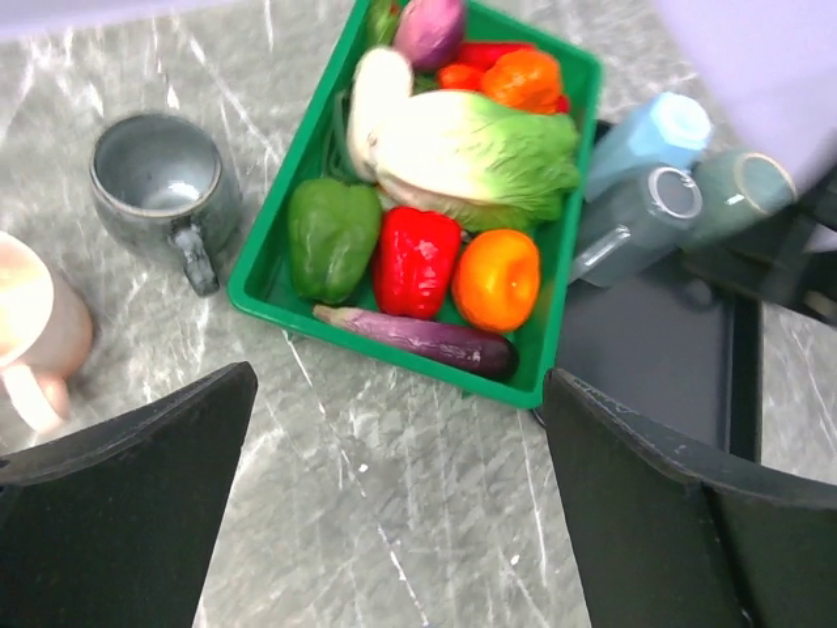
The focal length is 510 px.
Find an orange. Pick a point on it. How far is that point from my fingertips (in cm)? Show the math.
Where the fingertips would meet: at (396, 378), depth ≈ 14.9 cm
Orange: at (495, 287), depth ≈ 39.8 cm
Ahead = object depth - fingertip depth = 39.8 - 14.9 = 24.9 cm
Right of the fingertips ≈ 6.7 cm
Down from the fingertips ≈ -4.1 cm
Total distance = sqrt(ahead^2 + right^2 + down^2) = sqrt(24.9^2 + 6.7^2 + (-4.1)^2) = 26.1 cm
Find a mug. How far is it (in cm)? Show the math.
Location: (166, 195)
Opposite edges: (133, 253), (207, 136)
Size in pixels = sqrt((207 - 133)^2 + (253 - 136)^2) = 138 px
True size ≈ 9.7 cm
Distance = focal length * true size / size in pixels = 510 * 9.7 / 138 = 35.8 cm
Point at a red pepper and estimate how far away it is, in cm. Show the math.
Location: (420, 241)
Opposite edges: (402, 316), (426, 212)
Size in pixels = sqrt((426 - 402)^2 + (316 - 212)^2) = 107 px
True size ≈ 8.2 cm
Distance = focal length * true size / size in pixels = 510 * 8.2 / 107 = 39.1 cm
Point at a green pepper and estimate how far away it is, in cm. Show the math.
Location: (332, 215)
Opposite edges: (317, 300), (341, 184)
Size in pixels = sqrt((341 - 317)^2 + (300 - 184)^2) = 118 px
True size ≈ 8.9 cm
Distance = focal length * true size / size in pixels = 510 * 8.9 / 118 = 38.5 cm
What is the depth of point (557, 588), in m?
0.41
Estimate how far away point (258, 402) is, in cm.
39.1
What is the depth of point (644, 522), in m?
0.08
